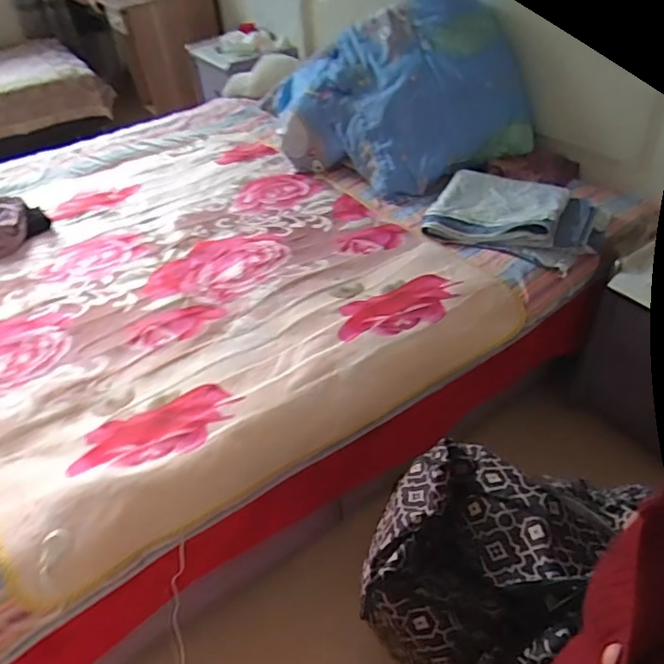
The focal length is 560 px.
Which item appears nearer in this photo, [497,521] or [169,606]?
[497,521]

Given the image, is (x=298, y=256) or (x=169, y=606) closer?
(x=169, y=606)

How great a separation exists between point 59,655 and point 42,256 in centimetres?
104.7

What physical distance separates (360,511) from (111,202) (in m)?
1.279

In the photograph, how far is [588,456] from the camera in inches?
72.80

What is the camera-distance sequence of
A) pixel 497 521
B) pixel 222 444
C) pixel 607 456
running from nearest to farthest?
pixel 497 521 < pixel 222 444 < pixel 607 456

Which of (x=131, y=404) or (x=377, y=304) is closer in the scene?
(x=131, y=404)

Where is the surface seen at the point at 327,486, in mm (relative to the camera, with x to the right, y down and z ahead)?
(-11, 357, 1290)

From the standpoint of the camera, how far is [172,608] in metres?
1.183

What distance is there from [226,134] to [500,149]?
1077 mm

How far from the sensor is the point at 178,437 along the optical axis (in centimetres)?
108.8

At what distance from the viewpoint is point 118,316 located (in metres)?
1.416

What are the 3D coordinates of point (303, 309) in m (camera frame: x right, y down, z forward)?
(-0.070, -0.056, 1.373)

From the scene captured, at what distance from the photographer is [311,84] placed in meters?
1.906

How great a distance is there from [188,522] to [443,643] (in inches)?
19.65

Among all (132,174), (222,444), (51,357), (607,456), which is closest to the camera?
(222,444)

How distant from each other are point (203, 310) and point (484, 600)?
2.964 feet

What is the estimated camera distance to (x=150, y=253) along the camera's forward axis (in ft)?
5.352

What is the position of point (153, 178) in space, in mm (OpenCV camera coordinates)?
(-642, -549, 2009)

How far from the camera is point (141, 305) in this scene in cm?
144.1

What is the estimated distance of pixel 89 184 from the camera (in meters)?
2.047

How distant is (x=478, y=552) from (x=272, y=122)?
1764 mm

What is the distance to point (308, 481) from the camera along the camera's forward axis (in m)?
1.222
